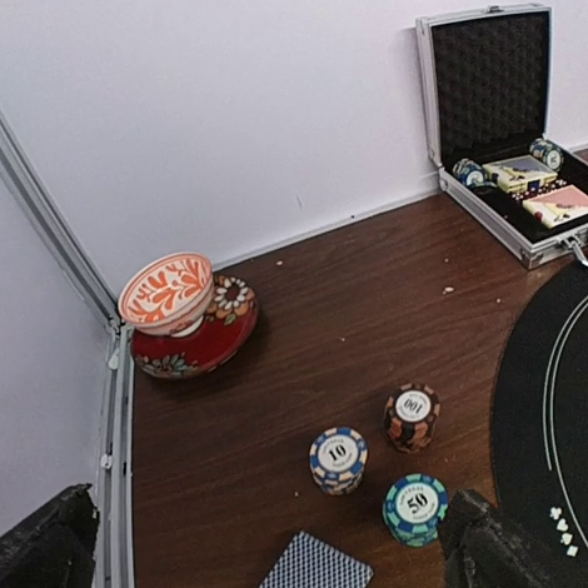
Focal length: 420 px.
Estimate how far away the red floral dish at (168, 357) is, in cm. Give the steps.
True size ~ 14.7 cm
Opposite edges: (145, 371), (254, 294)
Size in pixels = sqrt((254 - 145)**2 + (371 - 294)**2) = 133 px
Distance = focal length * true size / size in pixels = 420 * 14.7 / 133 = 46.4 cm
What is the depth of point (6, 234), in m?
0.408
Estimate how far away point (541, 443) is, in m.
0.269
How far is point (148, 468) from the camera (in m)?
0.368
